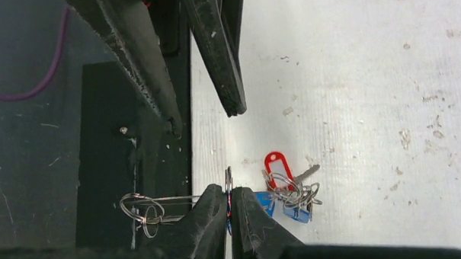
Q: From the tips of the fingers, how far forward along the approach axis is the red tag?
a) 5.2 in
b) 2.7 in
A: a
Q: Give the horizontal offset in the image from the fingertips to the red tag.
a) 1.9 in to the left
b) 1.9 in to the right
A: b
